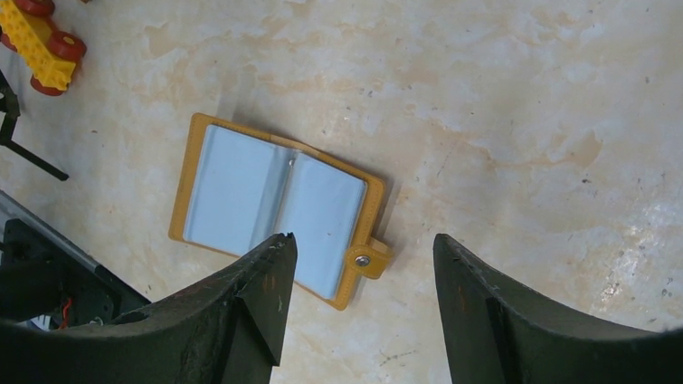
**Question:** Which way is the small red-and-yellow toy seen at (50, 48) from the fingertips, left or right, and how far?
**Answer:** Left 30.0 centimetres.

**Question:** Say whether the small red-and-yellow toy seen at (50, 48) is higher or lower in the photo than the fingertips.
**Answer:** Higher.

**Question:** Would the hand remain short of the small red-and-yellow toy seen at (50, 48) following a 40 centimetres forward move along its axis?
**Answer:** No.

